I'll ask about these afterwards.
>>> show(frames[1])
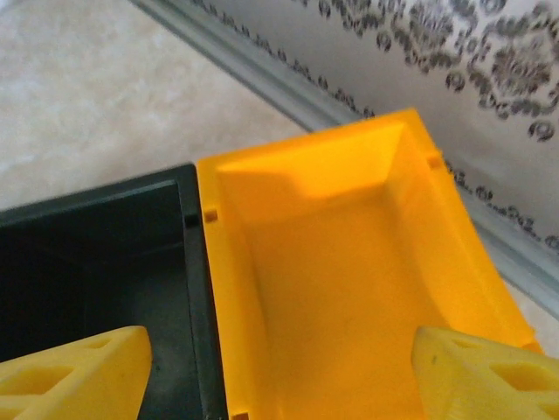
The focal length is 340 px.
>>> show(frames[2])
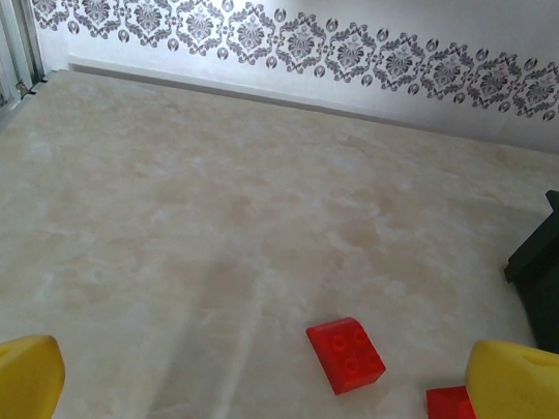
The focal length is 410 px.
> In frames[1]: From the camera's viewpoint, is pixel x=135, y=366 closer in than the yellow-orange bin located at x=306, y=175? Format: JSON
{"value": true}
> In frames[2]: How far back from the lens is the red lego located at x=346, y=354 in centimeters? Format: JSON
{"value_cm": 26.1}
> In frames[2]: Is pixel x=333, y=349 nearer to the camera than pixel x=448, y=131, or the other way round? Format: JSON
{"value": "pixel x=333, y=349"}
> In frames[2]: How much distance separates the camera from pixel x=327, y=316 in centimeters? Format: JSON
{"value_cm": 30.3}
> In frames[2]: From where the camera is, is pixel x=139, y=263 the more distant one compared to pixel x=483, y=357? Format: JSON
{"value": true}
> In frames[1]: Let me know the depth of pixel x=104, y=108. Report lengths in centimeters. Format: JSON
{"value_cm": 31.4}
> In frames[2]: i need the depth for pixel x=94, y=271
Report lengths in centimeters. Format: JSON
{"value_cm": 29.3}
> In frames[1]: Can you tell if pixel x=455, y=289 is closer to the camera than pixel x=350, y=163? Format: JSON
{"value": true}
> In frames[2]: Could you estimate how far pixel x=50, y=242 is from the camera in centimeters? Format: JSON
{"value_cm": 30.3}
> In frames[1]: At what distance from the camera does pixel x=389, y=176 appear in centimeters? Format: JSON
{"value_cm": 21.3}
